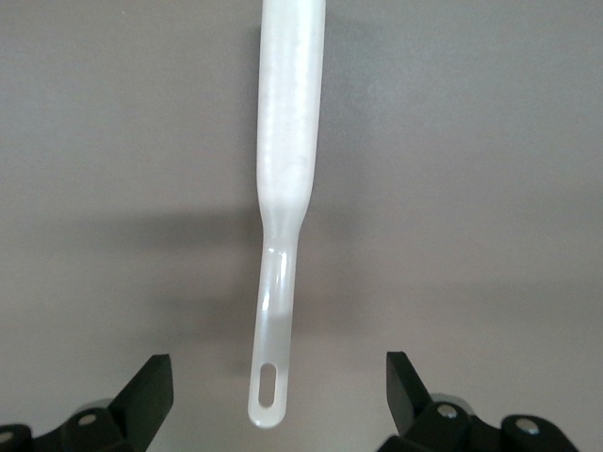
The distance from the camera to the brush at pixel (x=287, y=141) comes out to 22.3 cm.
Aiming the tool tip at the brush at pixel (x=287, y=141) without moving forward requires 0.2 cm right and 10.5 cm up.
